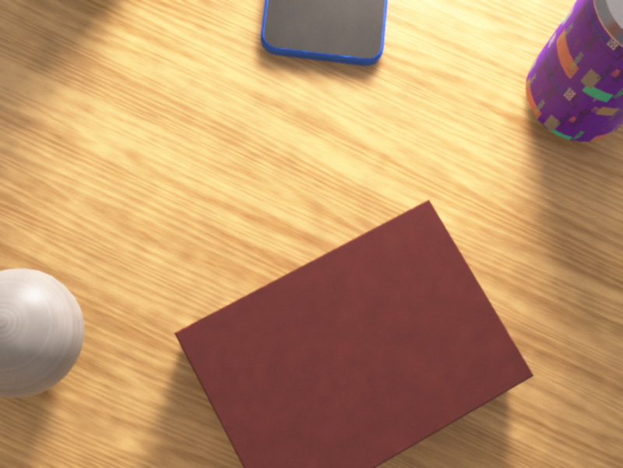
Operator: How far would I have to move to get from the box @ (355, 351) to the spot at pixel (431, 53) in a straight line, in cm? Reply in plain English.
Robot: Looks like 20.6 centimetres.
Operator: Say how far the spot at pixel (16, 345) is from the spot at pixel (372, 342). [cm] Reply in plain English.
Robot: The distance is about 17.6 centimetres.
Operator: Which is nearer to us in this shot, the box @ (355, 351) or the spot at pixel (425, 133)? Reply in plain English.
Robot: the box @ (355, 351)
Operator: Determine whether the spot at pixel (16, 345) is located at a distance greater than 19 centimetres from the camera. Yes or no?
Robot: Yes.
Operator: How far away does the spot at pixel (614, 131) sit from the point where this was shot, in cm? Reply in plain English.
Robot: 55.0 centimetres.
